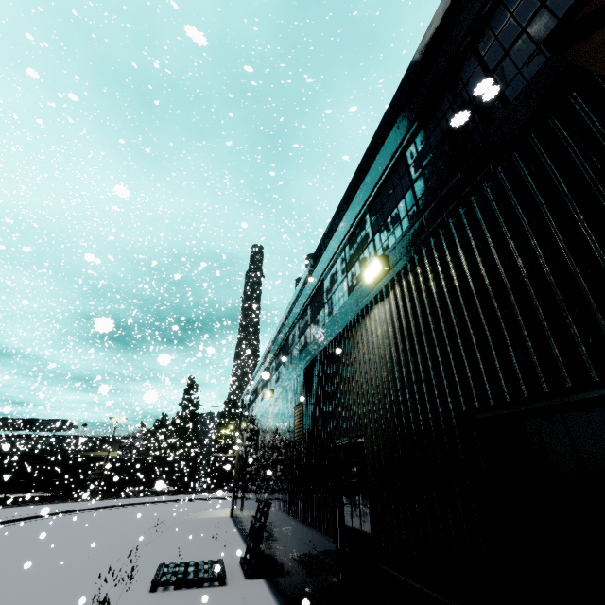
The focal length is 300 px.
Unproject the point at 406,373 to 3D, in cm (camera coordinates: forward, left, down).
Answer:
(374, -129, 88)

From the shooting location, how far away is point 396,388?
3918mm

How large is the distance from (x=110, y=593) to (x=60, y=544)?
9.93 meters

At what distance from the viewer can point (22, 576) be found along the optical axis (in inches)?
395

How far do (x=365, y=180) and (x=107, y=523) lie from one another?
26135mm

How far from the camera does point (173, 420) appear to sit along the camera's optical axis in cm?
5706

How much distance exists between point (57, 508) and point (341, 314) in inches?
1330

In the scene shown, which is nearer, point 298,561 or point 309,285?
point 298,561

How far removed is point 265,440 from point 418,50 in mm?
12808

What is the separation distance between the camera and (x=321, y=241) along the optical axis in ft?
25.2

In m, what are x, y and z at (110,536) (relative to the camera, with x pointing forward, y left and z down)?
(15.98, 10.17, 12.36)

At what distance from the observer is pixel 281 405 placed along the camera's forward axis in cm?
1045

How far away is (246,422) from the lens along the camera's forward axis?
2003 cm

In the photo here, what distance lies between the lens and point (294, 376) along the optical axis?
917 centimetres

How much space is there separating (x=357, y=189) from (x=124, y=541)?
63.5ft

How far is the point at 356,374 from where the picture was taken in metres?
5.09

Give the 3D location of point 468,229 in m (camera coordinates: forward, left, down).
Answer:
(3.06, -1.68, -0.74)

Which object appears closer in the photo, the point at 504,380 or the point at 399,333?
the point at 504,380

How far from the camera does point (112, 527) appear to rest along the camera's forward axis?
18312 mm

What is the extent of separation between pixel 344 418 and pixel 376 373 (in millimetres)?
1366

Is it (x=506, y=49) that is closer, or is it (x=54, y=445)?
(x=506, y=49)

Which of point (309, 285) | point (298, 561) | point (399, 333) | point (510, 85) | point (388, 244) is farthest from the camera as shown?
point (309, 285)

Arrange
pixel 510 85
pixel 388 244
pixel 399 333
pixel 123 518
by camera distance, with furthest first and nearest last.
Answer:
pixel 123 518, pixel 388 244, pixel 399 333, pixel 510 85
